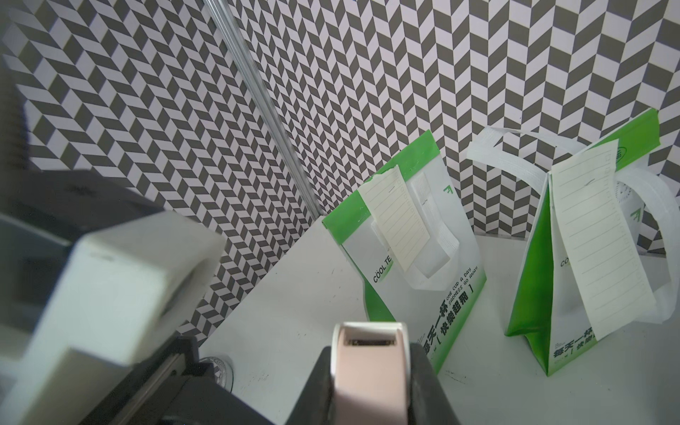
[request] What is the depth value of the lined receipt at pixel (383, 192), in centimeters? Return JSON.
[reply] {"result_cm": 27.5}
